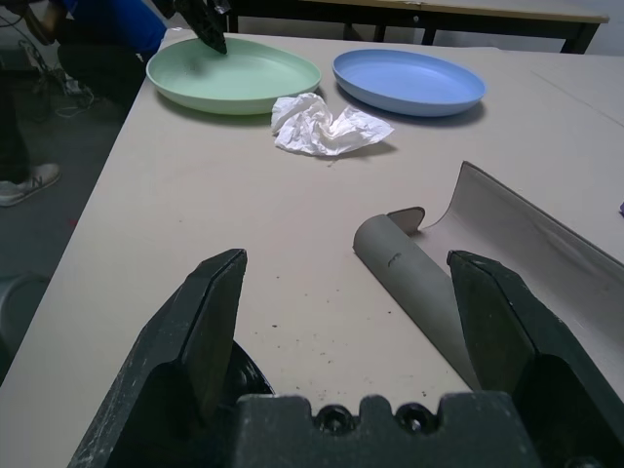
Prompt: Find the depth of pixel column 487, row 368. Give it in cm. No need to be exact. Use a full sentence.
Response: The camera sees pixel column 487, row 368 at a depth of 9 cm.

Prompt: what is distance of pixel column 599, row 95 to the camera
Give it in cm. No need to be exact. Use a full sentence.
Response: Seen from the camera, pixel column 599, row 95 lies at a depth of 60 cm.

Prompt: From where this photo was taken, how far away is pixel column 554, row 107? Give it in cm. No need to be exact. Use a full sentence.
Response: From where the picture was taken, pixel column 554, row 107 is about 53 cm away.

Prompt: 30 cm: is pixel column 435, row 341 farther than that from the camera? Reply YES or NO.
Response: NO

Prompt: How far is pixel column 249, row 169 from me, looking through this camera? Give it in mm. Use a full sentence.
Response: From the viewpoint of this photo, pixel column 249, row 169 is 321 mm away.

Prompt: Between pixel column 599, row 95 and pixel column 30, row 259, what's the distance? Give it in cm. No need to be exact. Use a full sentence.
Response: A string stretched from pixel column 599, row 95 to pixel column 30, row 259 would measure 157 cm.

